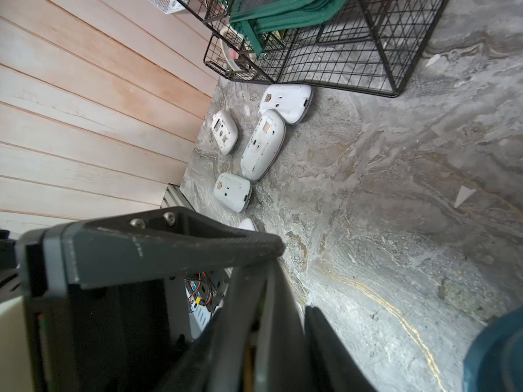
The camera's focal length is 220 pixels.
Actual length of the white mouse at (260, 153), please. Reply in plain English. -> In real life, the white mouse at (260, 153) is about 0.109 m long.
